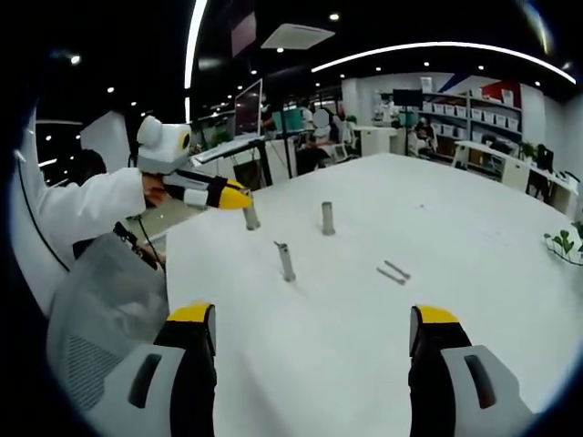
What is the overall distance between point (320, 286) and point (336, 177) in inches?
19.99

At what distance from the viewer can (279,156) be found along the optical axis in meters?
2.148

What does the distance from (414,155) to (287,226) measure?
13.346 feet

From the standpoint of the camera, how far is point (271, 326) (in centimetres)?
21.9

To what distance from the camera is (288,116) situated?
175.5cm

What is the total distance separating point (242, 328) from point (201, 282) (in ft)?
0.435

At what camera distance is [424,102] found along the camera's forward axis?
3.722m

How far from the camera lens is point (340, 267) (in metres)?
0.300

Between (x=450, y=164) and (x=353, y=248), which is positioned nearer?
(x=353, y=248)

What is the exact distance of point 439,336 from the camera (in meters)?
0.089

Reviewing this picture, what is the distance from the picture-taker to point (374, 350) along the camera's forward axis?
17.2 cm

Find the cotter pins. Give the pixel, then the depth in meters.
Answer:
(402, 282), 0.249 meters

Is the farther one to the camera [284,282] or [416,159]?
[416,159]

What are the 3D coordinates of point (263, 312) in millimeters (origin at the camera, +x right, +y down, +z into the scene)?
(-54, 122, 239)

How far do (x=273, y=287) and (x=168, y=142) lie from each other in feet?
0.832

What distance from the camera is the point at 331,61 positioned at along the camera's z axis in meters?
3.753

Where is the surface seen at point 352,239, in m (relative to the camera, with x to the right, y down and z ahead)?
(0.094, 0.032, 0.359)

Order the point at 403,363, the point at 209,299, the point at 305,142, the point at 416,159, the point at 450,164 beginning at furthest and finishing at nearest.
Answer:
the point at 450,164 > the point at 305,142 > the point at 416,159 > the point at 209,299 > the point at 403,363
